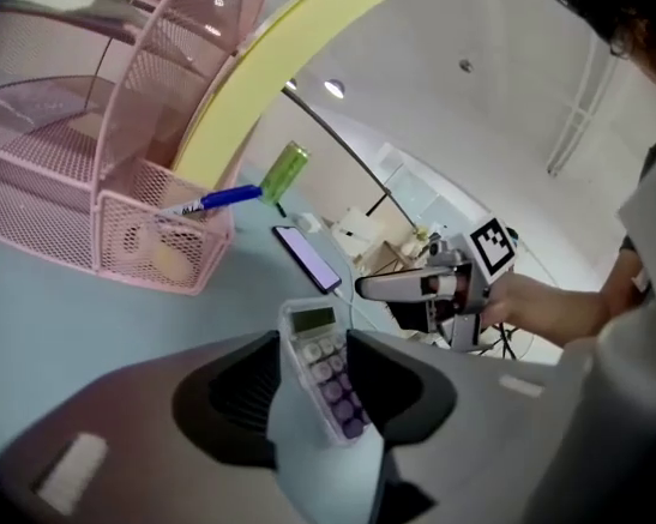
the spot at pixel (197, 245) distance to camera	10.7 centimetres
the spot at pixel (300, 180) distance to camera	64.7 centimetres
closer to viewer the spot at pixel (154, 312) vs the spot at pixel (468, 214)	the spot at pixel (154, 312)
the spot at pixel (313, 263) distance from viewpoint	32.7 centimetres
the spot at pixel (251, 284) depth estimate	20.1 centimetres
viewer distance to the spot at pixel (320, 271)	32.3 centimetres
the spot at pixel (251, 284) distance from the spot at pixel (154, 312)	10.8 centimetres
